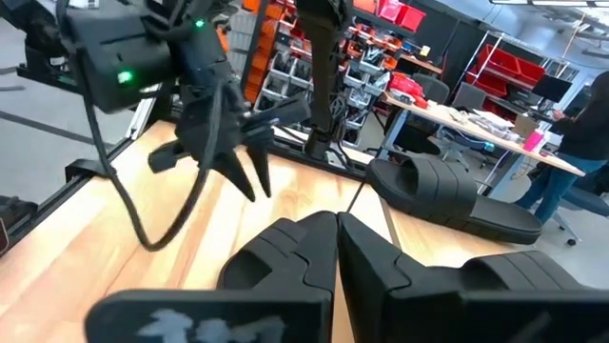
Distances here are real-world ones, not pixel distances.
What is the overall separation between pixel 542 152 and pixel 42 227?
9.287 feet

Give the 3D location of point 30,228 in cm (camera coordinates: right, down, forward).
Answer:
(-31.0, 6.4, 34.5)

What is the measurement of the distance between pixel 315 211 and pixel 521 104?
4.109 meters

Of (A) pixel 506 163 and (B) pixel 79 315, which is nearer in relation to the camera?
(B) pixel 79 315

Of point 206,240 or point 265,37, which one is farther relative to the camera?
point 265,37

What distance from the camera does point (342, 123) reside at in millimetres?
682

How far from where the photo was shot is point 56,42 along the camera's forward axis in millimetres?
579

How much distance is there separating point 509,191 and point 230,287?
3157 millimetres

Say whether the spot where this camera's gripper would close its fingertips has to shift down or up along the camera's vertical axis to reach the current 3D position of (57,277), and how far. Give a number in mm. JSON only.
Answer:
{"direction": "down", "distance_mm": 89}

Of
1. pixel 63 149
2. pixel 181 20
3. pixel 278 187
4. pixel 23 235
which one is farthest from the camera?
pixel 63 149

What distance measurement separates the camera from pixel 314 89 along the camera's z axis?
1.994ft

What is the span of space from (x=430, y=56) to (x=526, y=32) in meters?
1.368

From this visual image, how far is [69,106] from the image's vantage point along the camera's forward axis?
6.369 feet

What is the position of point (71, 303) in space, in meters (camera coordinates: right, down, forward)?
(-0.227, 0.128, 0.296)

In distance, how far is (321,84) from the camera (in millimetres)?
598

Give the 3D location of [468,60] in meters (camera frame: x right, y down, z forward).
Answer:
(1.998, -1.362, 3.744)

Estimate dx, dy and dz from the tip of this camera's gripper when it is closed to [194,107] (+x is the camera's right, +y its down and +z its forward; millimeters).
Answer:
(-109, -76, 165)

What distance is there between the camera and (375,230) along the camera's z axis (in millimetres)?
582

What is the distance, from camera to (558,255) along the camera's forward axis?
2.466m

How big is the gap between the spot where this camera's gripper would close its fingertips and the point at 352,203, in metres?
0.531

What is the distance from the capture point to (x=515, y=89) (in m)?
3.715

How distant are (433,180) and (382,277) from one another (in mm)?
636

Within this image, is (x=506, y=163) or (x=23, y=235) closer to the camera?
(x=23, y=235)

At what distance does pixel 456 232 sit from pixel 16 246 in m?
0.738

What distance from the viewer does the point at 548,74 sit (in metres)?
3.489

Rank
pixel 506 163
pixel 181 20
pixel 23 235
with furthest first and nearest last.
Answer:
1. pixel 506 163
2. pixel 23 235
3. pixel 181 20

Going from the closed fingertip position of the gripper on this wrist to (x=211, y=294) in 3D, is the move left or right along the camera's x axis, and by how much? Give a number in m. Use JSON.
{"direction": "left", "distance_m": 0.021}
